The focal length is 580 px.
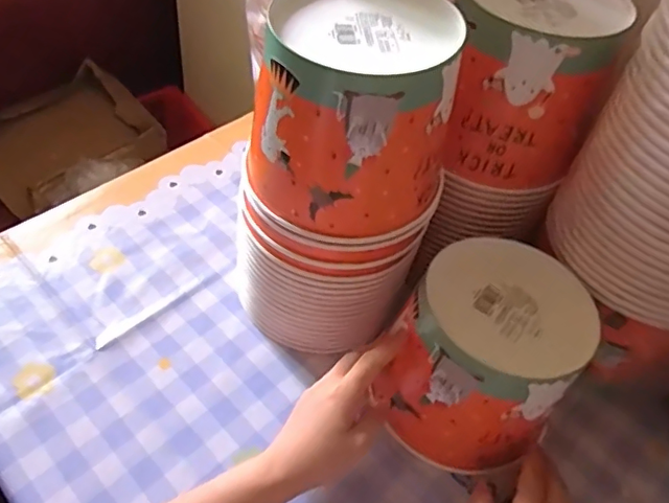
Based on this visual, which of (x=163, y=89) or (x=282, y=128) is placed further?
(x=163, y=89)

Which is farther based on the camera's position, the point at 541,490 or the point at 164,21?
the point at 164,21

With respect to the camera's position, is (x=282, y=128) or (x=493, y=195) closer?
(x=282, y=128)

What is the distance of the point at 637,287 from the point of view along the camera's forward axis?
44.9cm

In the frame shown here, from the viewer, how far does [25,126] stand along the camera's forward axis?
3.264 feet

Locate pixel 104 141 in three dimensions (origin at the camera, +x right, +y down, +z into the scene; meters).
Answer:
(-0.454, -0.216, 1.100)

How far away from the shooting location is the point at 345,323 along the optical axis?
0.552 m

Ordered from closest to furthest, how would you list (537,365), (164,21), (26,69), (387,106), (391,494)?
(387,106) → (537,365) → (391,494) → (26,69) → (164,21)

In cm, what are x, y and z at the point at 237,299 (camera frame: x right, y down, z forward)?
(-9.9, 4.9, 58.5)

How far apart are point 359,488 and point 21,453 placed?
10.82 inches

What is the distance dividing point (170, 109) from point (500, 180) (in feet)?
2.751

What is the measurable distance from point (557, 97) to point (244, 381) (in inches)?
13.78

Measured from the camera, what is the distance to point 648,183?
0.403 m

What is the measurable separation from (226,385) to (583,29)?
0.410m

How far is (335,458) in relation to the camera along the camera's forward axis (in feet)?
1.375

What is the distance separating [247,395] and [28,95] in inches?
30.30

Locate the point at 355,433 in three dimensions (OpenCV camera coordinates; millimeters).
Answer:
(14, 132, 425)

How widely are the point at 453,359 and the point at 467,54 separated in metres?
0.231

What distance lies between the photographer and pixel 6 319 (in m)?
0.526

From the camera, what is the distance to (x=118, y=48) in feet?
3.421

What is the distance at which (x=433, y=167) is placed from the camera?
0.433 meters

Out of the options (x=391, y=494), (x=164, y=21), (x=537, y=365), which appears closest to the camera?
(x=537, y=365)

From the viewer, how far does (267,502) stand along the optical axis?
407 millimetres
